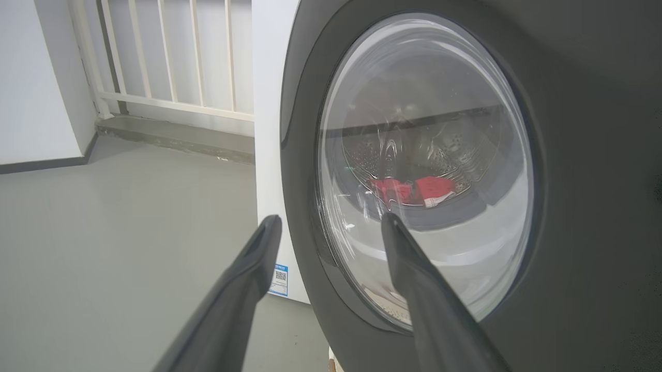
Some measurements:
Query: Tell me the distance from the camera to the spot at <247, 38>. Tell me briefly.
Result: That's 1101 mm.
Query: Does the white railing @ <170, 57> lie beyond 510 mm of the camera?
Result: Yes.
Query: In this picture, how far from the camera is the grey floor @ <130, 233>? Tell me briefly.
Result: Somewhere near 841 mm.
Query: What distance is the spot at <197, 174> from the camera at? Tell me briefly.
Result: About 1225 mm.
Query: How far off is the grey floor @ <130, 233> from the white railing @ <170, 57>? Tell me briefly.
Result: ~938 mm
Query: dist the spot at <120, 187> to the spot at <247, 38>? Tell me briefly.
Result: Best guess: 866 mm.
